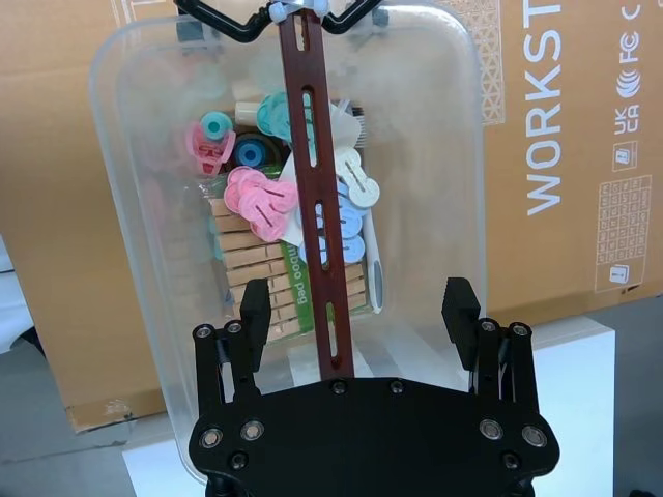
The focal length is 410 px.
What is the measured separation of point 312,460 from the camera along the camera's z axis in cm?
10.1

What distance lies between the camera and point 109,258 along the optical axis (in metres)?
0.357

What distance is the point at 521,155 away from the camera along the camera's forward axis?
0.397m

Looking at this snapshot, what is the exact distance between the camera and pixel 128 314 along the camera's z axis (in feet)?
1.219

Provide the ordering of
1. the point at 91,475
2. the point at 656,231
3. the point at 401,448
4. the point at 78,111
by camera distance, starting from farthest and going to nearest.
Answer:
the point at 91,475, the point at 656,231, the point at 78,111, the point at 401,448

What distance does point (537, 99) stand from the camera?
38.7 centimetres

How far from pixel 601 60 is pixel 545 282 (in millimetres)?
225

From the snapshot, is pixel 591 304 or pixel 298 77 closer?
pixel 298 77

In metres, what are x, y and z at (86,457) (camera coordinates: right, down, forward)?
(-0.558, 0.477, 0.924)

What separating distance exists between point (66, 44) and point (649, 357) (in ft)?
4.725

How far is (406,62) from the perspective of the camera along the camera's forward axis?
0.253 meters

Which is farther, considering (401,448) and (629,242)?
(629,242)

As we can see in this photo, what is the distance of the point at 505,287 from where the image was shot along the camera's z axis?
0.430 metres

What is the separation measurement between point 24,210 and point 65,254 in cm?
4.7

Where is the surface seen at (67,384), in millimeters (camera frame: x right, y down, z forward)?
(-244, 126, 375)

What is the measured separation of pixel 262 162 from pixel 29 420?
0.934 meters

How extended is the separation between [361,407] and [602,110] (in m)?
0.430

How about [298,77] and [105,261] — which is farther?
[105,261]

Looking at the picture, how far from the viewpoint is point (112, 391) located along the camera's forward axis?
0.384 meters

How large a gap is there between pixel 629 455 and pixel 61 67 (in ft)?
5.260

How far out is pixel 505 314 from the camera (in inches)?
17.26

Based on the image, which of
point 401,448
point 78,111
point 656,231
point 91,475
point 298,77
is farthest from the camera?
point 91,475

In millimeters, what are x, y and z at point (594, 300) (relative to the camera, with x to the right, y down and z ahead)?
(299, 58, 455)
